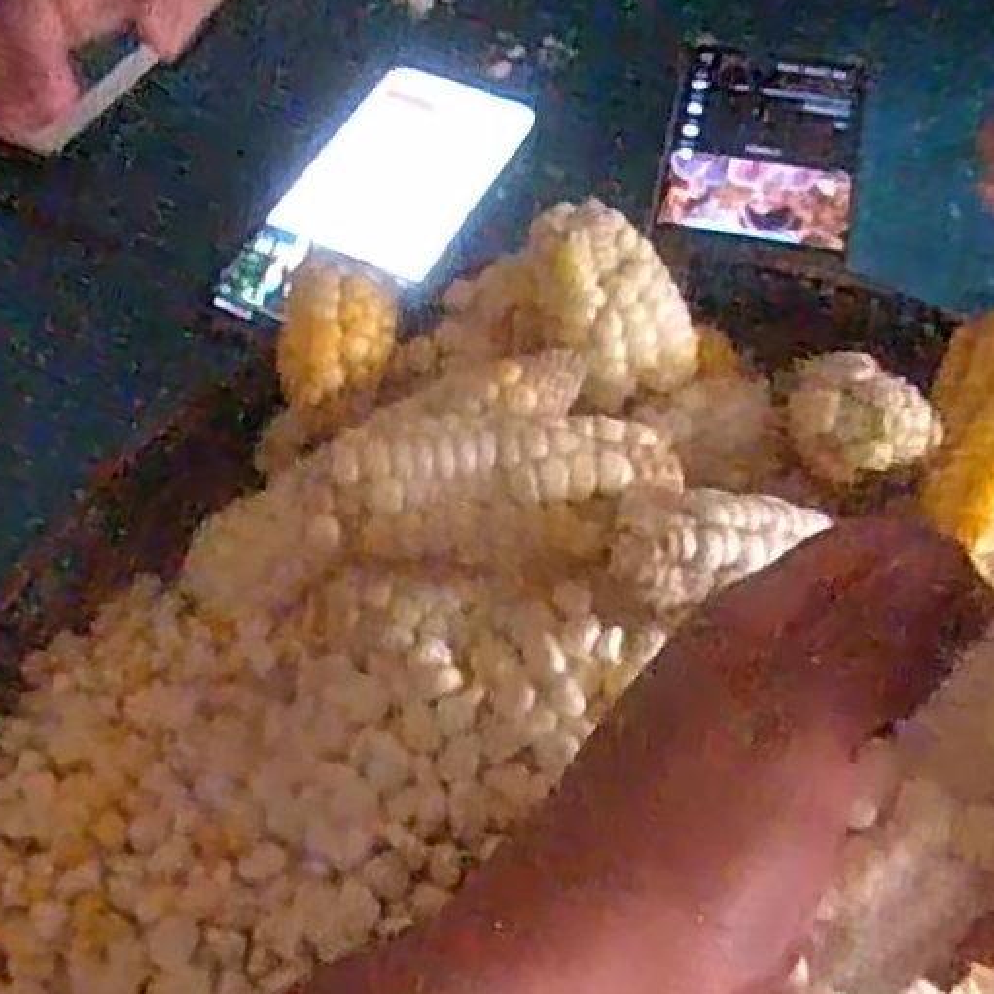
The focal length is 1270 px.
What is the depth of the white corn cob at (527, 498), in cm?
33.0
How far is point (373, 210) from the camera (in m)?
0.513
